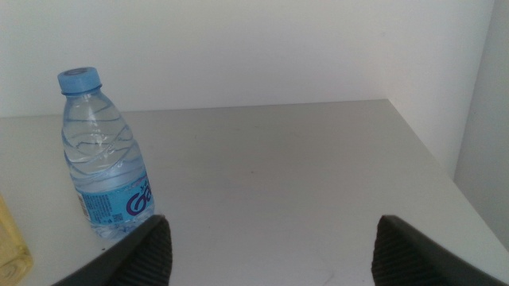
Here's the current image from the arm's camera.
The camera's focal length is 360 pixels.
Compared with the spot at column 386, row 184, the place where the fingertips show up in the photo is lower.
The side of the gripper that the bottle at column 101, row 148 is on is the left.
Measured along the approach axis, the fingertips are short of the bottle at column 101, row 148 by 184 millimeters.
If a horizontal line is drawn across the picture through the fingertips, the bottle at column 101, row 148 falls above it.
